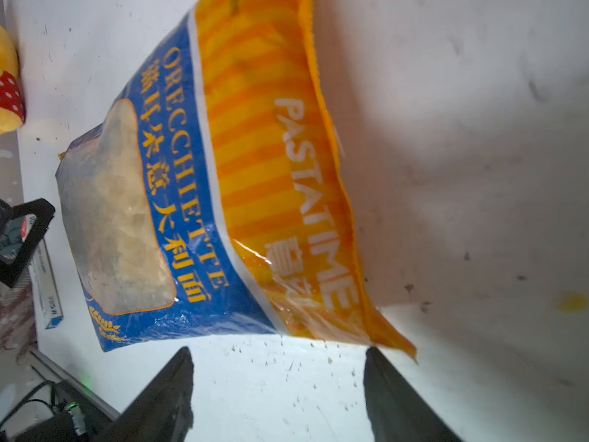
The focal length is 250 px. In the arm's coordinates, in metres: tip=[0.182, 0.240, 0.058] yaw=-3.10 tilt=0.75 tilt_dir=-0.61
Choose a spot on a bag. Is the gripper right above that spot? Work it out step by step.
Bag: pixel (208, 210)
Going straight down, the gripper lands at: (302, 337)
Error right in the image ≈ -0.033 m
Error up in the image ≈ 0.052 m
Image right, in the arm's axes = (cos(yaw), sin(yaw)) = (cos(-3.10), sin(-3.10)) = (-0.999, -0.042)
Image up, in the arm's axes = (-sin(yaw), cos(yaw)) = (0.042, -0.999)
Move = error right * image right + error up * image up = -0.033 * (-0.999, -0.042) + 0.052 * (0.042, -0.999) = (0.035, -0.051) m
Target = tip + move = (0.182, 0.240) + (0.035, -0.051) = (0.217, 0.189) m
Length of the move = sqrt(0.035^2 + (-0.051)^2) = 0.062 m
Lined up (within 0.02 m)? 0.062 >= 0.02, so no
